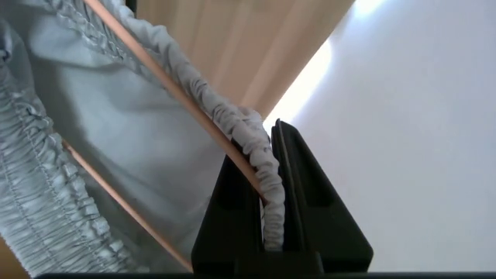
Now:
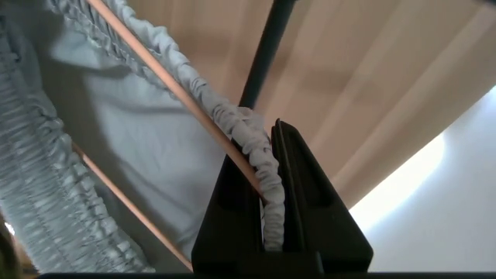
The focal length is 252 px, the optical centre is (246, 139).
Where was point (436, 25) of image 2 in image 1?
out of view
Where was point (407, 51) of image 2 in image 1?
out of view
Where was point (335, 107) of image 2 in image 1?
[240, 18]
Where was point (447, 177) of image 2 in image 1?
[332, 78]
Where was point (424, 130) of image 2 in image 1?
[317, 40]
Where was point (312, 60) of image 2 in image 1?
out of view
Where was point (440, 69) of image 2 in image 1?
out of view
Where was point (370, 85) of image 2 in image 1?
out of view
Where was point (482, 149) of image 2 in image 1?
[353, 50]
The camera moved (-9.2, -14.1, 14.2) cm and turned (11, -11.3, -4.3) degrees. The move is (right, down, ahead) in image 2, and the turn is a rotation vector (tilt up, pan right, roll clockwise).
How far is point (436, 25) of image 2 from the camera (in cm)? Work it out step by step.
Match in image 1: out of view, so can't triangulate
Estimated depth ≈ 58.3 cm
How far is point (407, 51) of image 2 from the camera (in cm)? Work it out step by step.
Match in image 1: out of view, so can't triangulate
Estimated depth ≈ 63.6 cm
